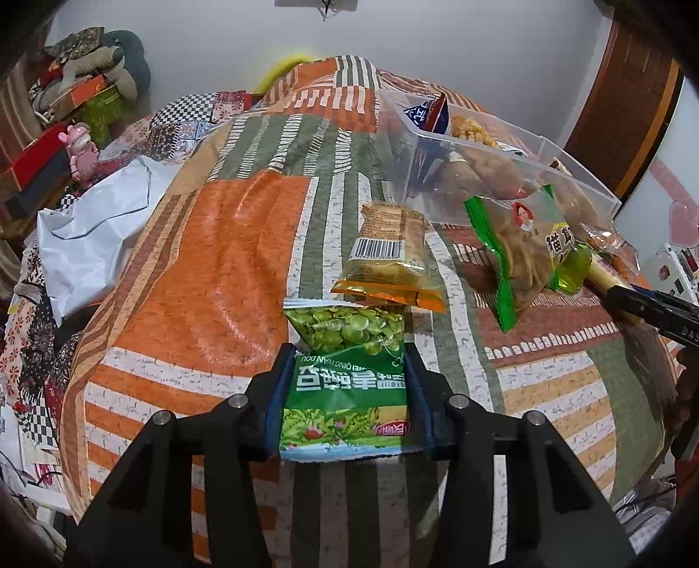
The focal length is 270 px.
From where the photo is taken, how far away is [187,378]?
106mm

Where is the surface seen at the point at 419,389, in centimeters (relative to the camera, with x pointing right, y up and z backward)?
(2.3, -3.6, -8.3)

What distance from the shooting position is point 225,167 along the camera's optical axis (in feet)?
0.750

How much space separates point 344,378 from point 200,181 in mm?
245

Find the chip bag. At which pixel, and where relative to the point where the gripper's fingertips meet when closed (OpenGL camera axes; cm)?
[519, 245], offset (9.6, 5.6, 0.1)

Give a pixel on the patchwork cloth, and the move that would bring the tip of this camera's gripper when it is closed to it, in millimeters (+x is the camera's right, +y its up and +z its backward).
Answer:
(218, 261), offset (-84, 48, -26)

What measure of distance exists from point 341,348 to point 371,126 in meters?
0.441

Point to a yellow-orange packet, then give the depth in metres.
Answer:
(388,257), 0.125 metres

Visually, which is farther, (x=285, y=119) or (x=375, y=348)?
(x=285, y=119)

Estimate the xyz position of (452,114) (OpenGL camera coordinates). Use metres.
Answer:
(0.118, 0.195, -0.251)

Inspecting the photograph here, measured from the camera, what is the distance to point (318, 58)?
3.439 ft

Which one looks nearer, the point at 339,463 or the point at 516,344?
the point at 339,463

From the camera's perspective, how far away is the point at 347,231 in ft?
0.608

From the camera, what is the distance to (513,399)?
106 mm

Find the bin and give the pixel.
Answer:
(567, 171)

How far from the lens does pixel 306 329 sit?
9.9cm

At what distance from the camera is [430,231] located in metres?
0.189

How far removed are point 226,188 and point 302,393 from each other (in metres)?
0.199

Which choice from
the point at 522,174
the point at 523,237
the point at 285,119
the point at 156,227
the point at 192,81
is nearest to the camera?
the point at 523,237

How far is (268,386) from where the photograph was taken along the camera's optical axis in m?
0.084

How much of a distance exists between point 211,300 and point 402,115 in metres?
0.174

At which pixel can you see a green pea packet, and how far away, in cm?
(350, 380), 9.1 cm
